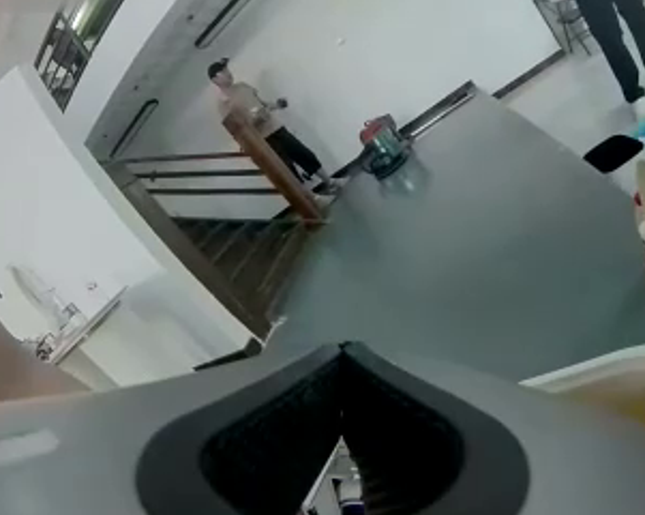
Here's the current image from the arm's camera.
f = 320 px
Find the depth of the spot at pixel x=153, y=310. (in m) Use a full sentence.

The camera's distance to the spot at pixel x=153, y=310 comes out to 1.76 m.

What is the depth value of the spot at pixel x=391, y=76? (in m) Use a full sentence.

Looking through the camera, the spot at pixel x=391, y=76 is about 2.97 m away.

How far into the scene is the spot at pixel x=341, y=131, counting from the camera? (in m) Use a full sentence.

Relative to the camera, the spot at pixel x=341, y=131 sits at a depth of 3.44 m.

